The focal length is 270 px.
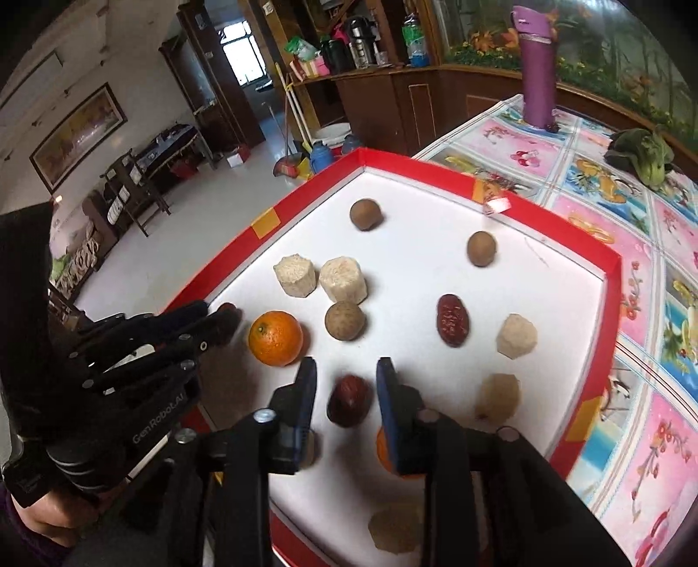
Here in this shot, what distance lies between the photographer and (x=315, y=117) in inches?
64.23

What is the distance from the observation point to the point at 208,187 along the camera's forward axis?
2502 millimetres

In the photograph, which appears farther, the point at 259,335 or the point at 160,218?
the point at 160,218

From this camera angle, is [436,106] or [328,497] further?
[436,106]

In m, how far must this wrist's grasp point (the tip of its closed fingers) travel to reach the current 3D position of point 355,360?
0.016

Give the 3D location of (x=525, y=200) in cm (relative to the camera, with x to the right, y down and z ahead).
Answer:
(12.9, -6.7, 15.3)

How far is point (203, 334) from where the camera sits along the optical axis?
139 mm

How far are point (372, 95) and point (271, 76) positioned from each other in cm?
97.3

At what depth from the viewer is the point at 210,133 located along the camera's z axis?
3151 mm

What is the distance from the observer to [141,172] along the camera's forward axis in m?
2.056

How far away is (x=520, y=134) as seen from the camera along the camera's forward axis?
0.274 m

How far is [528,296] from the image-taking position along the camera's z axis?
0.141 metres

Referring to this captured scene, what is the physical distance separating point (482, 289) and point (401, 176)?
5.25 inches

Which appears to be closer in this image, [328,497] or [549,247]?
[328,497]

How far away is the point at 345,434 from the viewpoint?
4.81 inches

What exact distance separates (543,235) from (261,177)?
2402 mm

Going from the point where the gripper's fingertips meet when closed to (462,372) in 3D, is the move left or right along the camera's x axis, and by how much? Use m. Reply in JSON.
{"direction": "right", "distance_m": 0.060}

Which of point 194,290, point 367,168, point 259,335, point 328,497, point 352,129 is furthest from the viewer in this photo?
point 352,129

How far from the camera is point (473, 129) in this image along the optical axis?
0.283 meters

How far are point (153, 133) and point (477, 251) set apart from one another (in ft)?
16.233

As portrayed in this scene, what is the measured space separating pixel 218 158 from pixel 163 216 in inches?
48.58

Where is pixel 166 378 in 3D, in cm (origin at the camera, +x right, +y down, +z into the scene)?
(-7.8, 3.6, 9.3)

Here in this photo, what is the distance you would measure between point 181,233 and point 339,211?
233.2cm

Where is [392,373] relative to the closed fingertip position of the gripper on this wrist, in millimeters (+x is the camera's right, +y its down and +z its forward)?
(17, -5, -26)

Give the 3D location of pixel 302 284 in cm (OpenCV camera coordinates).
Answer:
(-2.8, -0.6, 17.0)

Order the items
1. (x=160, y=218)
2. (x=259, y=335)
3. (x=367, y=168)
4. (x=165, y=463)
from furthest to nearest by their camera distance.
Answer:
(x=160, y=218), (x=367, y=168), (x=259, y=335), (x=165, y=463)

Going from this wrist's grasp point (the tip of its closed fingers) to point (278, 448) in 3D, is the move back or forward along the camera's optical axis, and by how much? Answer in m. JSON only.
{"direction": "back", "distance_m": 0.065}
